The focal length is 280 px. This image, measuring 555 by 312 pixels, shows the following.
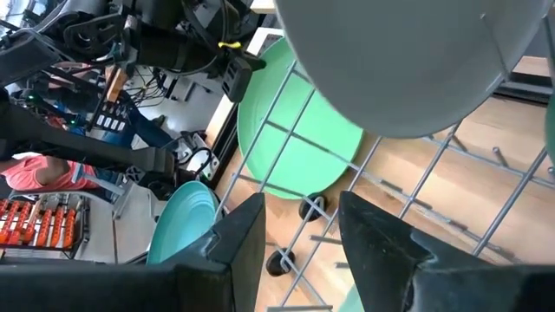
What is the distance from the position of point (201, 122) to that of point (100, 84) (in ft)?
2.64

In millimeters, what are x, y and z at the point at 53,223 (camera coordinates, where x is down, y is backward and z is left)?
(858, -3539, 2821)

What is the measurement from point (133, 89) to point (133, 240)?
1595 mm

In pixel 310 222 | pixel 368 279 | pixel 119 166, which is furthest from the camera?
pixel 119 166

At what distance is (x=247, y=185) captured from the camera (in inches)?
21.79

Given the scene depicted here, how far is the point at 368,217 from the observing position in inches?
3.22

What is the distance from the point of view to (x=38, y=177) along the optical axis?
1998 millimetres

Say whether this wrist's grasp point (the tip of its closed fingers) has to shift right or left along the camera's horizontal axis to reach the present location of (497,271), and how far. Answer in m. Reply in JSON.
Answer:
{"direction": "right", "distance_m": 0.021}

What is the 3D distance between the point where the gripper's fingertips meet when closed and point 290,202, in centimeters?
35.0

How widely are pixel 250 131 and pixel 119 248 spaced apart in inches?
125.11

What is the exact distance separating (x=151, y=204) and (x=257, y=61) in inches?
103.78

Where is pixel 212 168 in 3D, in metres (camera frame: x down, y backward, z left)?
(0.029, -0.623, 0.140)

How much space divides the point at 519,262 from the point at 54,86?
7.743 feet

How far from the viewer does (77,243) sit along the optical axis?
11.923 feet

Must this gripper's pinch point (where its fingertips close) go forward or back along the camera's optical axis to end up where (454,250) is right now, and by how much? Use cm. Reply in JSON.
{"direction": "back", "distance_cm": 4.6}

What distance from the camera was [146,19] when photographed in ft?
1.10

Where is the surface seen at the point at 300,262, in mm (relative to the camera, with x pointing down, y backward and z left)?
(153, -405, -34)

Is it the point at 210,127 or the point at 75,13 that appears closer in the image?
the point at 75,13

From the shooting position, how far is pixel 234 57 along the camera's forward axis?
0.41 metres

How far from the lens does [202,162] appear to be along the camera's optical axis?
66.1 cm

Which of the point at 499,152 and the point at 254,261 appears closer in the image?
the point at 254,261

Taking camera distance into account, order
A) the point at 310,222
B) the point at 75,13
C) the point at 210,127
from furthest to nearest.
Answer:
the point at 210,127 > the point at 310,222 > the point at 75,13

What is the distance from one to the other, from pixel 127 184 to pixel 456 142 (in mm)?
2674

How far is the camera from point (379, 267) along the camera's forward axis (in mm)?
73

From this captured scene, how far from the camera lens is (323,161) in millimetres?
425

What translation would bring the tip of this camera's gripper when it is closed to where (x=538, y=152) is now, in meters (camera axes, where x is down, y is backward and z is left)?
(-0.021, -0.133, -0.217)

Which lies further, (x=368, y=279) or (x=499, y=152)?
(x=499, y=152)
